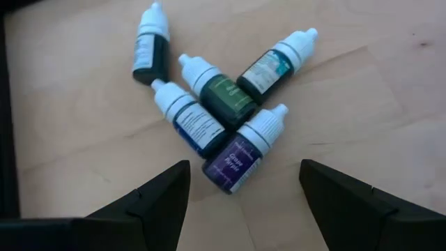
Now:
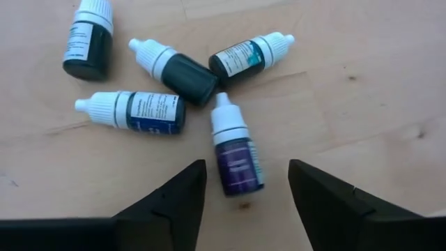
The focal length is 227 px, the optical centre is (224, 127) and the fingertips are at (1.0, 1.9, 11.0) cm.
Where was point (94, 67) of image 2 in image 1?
[157, 72]
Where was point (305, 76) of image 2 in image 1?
[365, 50]
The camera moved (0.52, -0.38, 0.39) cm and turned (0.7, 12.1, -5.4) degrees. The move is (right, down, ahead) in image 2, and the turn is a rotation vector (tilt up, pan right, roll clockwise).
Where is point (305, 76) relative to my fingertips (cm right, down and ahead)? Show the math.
Same point in image 1: (365, 50)
Lens distortion: small
Without the rotation = (365, 50) rotated by (-0.7, -12.1, 5.4) degrees = (311, 71)
Shift in x = 311 − 305 = 6 px, too small to triangulate
Depth by eye ≈ 13.4 cm
Right of the camera = (x − centre x) × depth ÷ focal length = (305 − 224) × 13.4 ÷ 227 = 4.8 cm
Down from the camera = (y − centre y) × depth ÷ focal length = (76 − 127) × 13.4 ÷ 227 = -3.0 cm
Offset = (right, down, depth) − fingertips = (4.8, -3.0, 13.4) − (1.0, 1.9, 11.0) = (3.8, -4.9, 2.4) cm
Would the fingertips close on that exact spot? no
